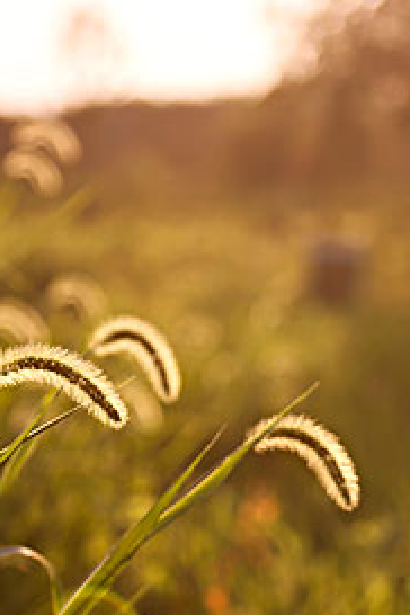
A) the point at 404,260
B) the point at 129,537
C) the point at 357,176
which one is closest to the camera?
the point at 129,537

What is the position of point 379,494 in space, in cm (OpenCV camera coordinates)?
(78, 83, 598)

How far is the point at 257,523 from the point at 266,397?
2.06 meters

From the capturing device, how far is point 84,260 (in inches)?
409

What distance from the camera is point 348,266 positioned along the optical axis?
1270 centimetres

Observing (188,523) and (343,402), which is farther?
(343,402)

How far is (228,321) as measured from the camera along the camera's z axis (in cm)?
896

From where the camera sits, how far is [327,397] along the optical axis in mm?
7352

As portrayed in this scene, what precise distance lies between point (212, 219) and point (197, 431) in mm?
13107

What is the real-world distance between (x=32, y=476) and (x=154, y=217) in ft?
46.7

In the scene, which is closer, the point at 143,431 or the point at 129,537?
the point at 129,537

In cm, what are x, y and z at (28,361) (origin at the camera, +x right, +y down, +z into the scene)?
(-19, 6, 146)

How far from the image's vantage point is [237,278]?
459 inches

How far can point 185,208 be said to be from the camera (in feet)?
67.3

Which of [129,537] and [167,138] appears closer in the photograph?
[129,537]

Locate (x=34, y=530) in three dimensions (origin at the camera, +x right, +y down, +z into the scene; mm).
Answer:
(-506, 664, 3962)

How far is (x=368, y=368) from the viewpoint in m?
8.46

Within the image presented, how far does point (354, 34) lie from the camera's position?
48.6 feet

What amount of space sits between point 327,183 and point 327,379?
17.0 m

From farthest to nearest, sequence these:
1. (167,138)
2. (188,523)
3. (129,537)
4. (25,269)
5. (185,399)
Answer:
(167,138) → (25,269) → (185,399) → (188,523) → (129,537)

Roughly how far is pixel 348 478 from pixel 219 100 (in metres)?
34.0

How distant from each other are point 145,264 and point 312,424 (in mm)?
10544

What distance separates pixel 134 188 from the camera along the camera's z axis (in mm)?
20739
